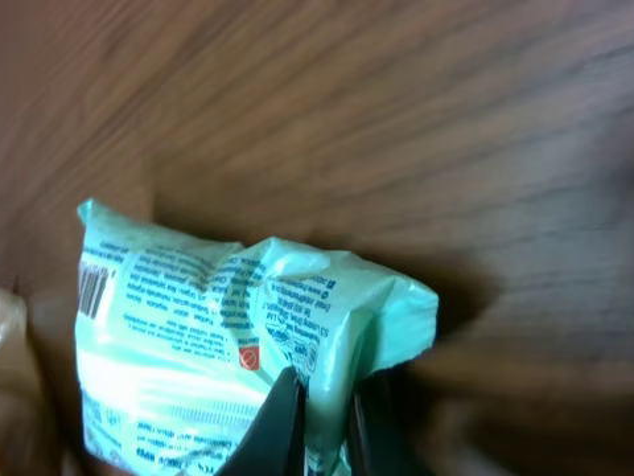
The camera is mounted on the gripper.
1. I'm trying to figure out how much farther back the point at column 11, row 365 is than the point at column 472, row 292. Any idea in inches? Answer in a sentence.
In this image, the point at column 11, row 365 is behind the point at column 472, row 292 by roughly 6.3 in.
2. Give me the depth of the point at column 0, row 267. Report lengths in inches. Answer in a sentence.
The point at column 0, row 267 lies at roughly 11.4 in from the camera.
3. Ranking the point at column 626, row 415 and the point at column 213, row 401 by distance from the camera, which comes out farther? Answer in a sentence.
Of the point at column 626, row 415 and the point at column 213, row 401, the one farther from the camera is the point at column 213, row 401.
4. Using depth, how far is the point at column 626, row 415 from the point at column 222, row 173 in inches? Answer in a sentence.
The distance of the point at column 626, row 415 from the point at column 222, row 173 is about 4.6 in.
5. Find the distance between the point at column 221, row 300 and the camera. Report lengths in inches. Answer in a sentence.
The range from the camera to the point at column 221, row 300 is 4.0 in.
6. If I'm looking through this camera, how far away is the point at column 222, row 173 in inches? Answer in a sentence.
As far as I can tell, the point at column 222, row 173 is 5.4 in from the camera.
